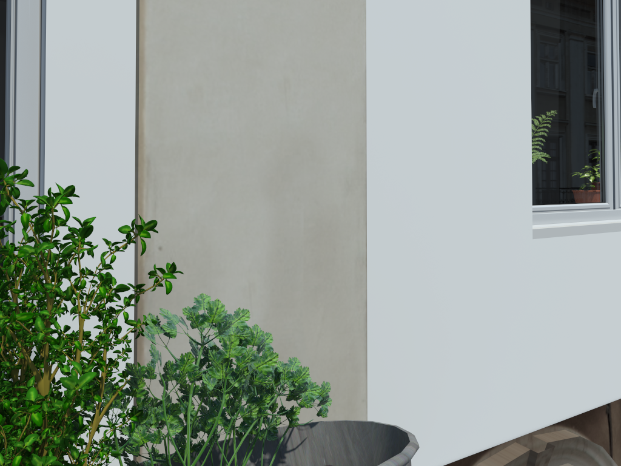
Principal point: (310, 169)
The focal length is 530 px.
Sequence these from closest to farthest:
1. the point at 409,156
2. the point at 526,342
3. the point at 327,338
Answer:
the point at 327,338
the point at 409,156
the point at 526,342

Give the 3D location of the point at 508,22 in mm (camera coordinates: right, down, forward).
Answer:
(744, -550, 2006)

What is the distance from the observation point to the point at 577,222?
2.36m

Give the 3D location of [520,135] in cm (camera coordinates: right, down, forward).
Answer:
(80, -13, 203)

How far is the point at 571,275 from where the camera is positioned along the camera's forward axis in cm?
218

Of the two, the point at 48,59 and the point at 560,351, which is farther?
the point at 560,351

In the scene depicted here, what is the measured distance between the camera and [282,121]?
4.58 feet

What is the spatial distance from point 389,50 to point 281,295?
84cm

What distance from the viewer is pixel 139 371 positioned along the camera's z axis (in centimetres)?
34

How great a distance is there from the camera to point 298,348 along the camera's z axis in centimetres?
141

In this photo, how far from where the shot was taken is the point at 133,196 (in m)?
1.29

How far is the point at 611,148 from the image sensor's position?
8.42ft

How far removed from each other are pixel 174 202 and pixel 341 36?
0.66m

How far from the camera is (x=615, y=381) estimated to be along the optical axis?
2.32 meters

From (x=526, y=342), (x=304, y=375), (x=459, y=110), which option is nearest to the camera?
(x=304, y=375)

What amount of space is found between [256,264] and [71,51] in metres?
0.67

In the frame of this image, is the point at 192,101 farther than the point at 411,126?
No

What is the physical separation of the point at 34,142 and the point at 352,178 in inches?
32.3

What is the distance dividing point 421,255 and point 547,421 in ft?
3.12

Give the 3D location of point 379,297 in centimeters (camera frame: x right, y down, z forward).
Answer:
(21, 40, 167)

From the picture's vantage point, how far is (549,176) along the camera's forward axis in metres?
2.33

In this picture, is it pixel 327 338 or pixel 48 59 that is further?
pixel 327 338

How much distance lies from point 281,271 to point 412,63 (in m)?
0.82
